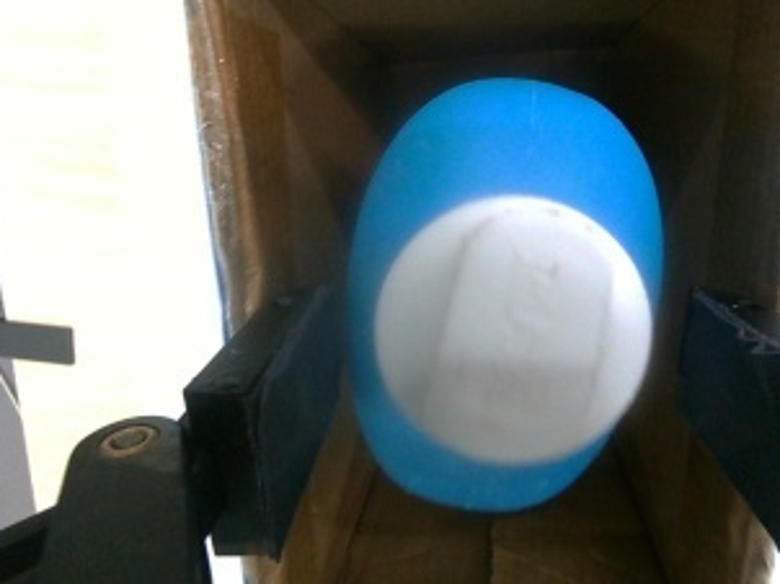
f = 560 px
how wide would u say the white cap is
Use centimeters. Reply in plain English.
Around 3.5 cm, I'd say.
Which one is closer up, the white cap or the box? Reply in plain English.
The white cap sits closer.
